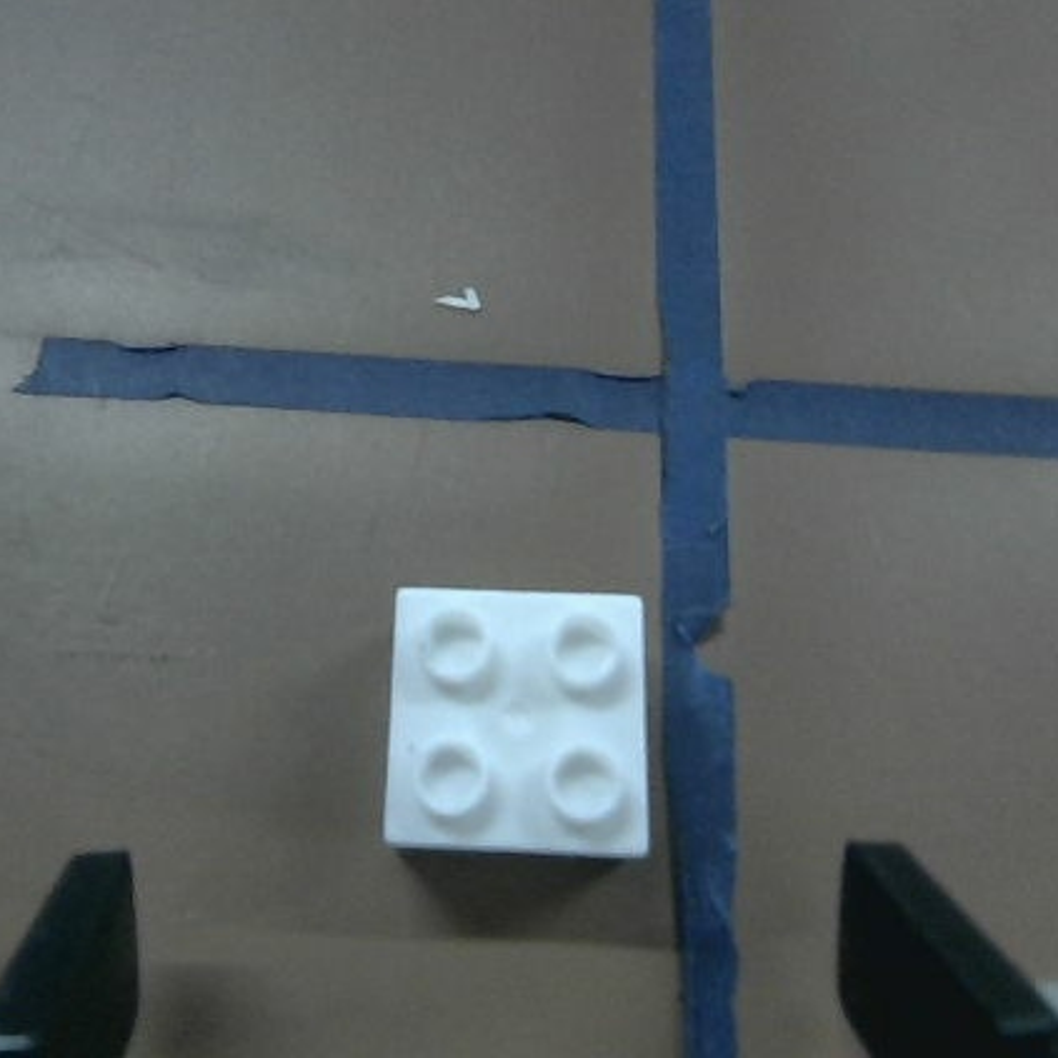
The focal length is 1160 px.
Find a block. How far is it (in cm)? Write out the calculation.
Location: (516, 684)
Edges: (516, 851), (525, 593)
Size in pixels = √((525 − 516)² + (851 − 593)²) = 258 px
Actual size ≈ 3.1 cm
Depth = focal length × actual size ÷ size in pixels = 1160 × 3.1 ÷ 258 = 13.9 cm
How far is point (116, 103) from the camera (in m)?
0.204
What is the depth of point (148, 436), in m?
0.181
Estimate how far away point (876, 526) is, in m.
0.172
